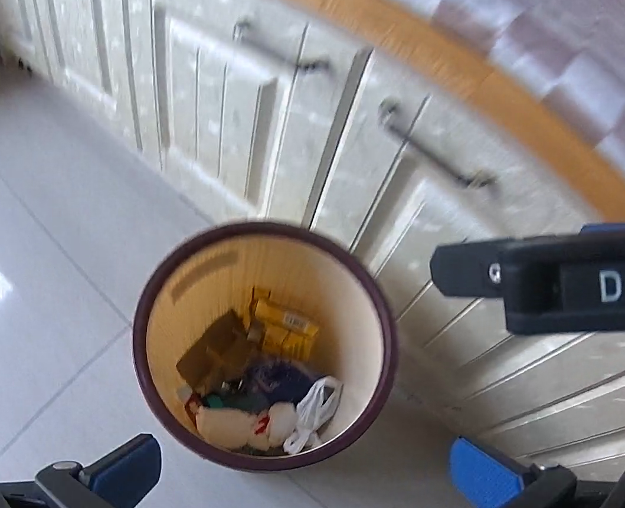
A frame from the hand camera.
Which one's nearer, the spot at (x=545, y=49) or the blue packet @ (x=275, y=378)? spot at (x=545, y=49)
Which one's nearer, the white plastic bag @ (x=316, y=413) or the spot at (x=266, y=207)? white plastic bag @ (x=316, y=413)
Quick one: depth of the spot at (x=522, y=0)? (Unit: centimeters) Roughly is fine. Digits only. 24
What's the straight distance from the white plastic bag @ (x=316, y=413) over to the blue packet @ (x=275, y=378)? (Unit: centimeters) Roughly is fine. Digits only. 9
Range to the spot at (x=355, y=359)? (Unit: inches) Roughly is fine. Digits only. 19
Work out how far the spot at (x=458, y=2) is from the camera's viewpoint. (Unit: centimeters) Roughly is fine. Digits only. 23
